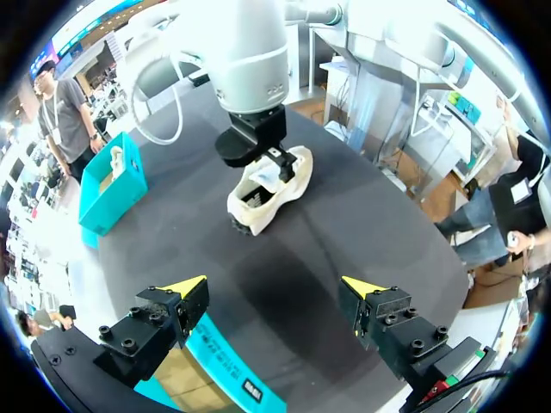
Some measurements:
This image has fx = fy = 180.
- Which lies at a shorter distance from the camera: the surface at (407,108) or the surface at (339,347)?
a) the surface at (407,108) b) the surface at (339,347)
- b
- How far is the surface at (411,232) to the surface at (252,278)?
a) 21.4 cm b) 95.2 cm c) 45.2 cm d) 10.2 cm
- c
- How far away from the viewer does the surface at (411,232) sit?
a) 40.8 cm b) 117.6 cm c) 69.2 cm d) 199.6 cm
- a
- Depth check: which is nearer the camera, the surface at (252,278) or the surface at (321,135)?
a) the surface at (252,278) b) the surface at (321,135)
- a
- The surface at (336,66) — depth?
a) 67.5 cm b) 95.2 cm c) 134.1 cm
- b
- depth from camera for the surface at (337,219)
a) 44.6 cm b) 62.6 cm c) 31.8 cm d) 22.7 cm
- a
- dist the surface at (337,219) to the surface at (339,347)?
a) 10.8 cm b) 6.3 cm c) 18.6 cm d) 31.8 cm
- d
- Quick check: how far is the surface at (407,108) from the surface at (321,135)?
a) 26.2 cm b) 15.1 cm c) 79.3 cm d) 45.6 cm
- d
